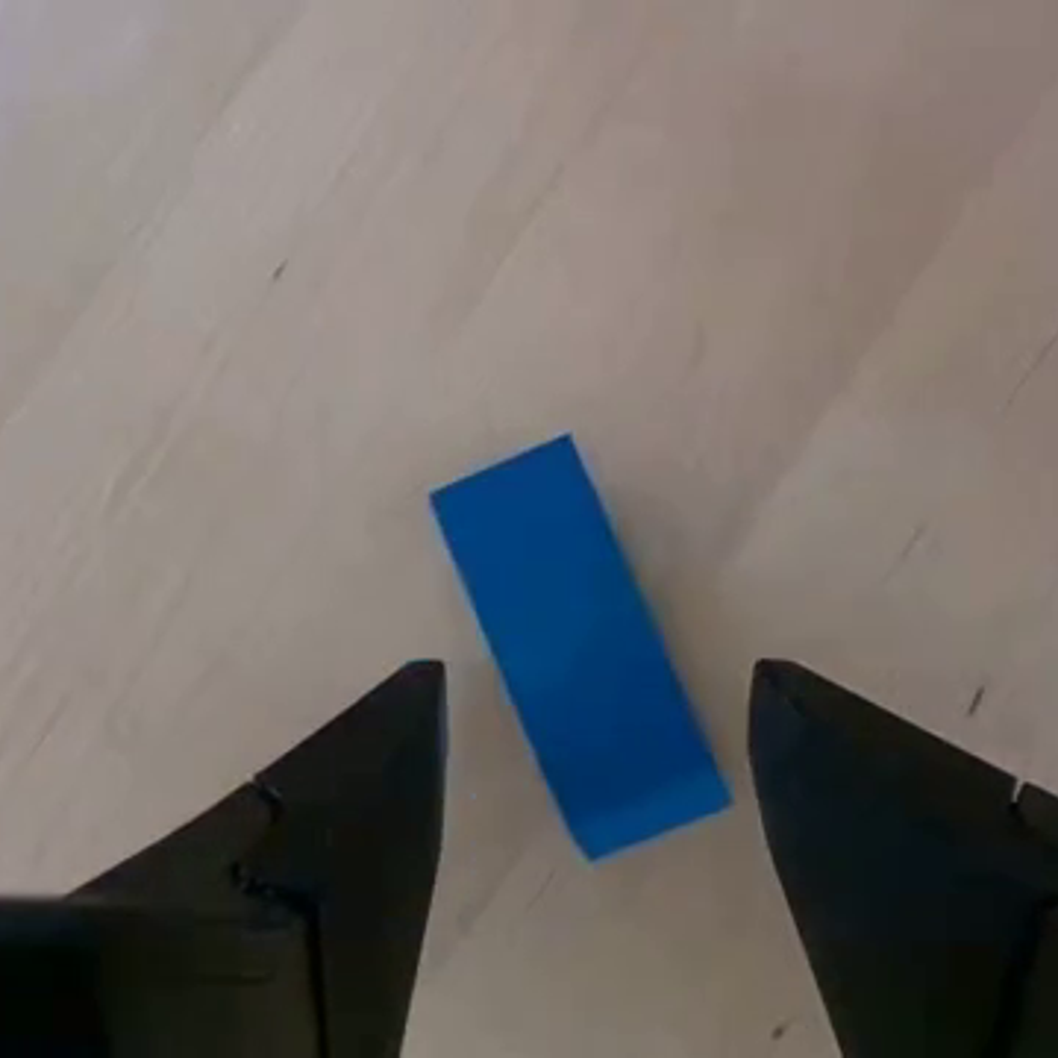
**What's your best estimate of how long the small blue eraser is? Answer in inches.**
About 1.9 in

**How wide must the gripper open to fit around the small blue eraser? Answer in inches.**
About 0.8 in

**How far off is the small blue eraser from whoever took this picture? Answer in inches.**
About 4.5 in

